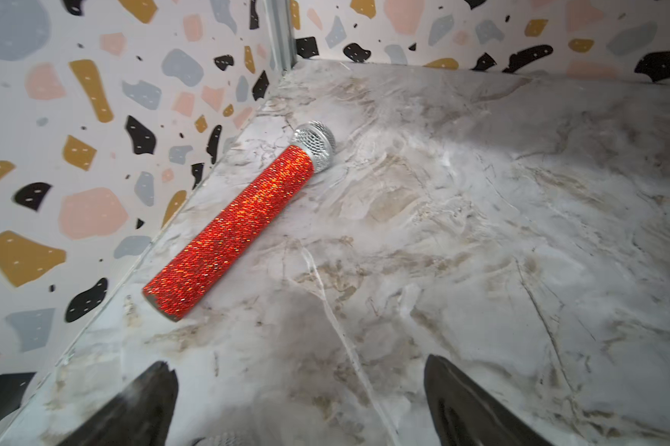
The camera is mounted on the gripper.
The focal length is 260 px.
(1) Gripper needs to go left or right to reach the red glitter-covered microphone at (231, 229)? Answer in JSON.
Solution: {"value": "left"}
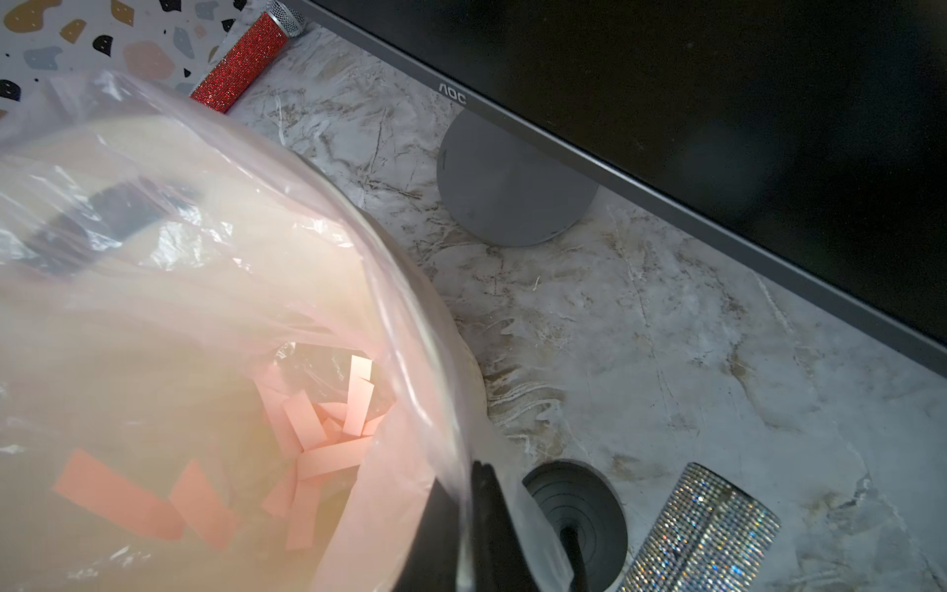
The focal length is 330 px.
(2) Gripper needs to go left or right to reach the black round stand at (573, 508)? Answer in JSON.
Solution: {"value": "right"}
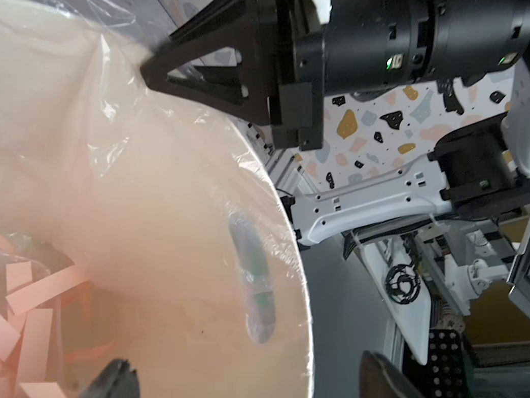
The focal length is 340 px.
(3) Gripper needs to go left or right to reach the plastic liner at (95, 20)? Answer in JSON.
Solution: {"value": "left"}
